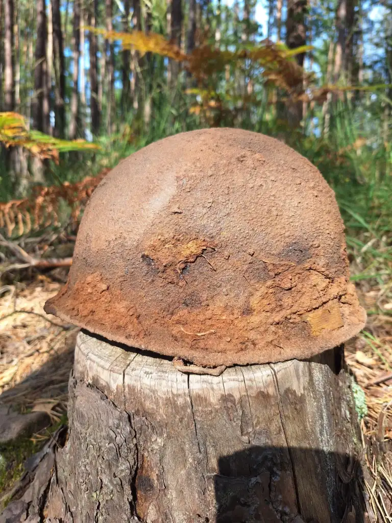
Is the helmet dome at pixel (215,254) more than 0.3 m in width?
No.
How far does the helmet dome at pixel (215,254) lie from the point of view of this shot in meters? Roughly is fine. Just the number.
0.40
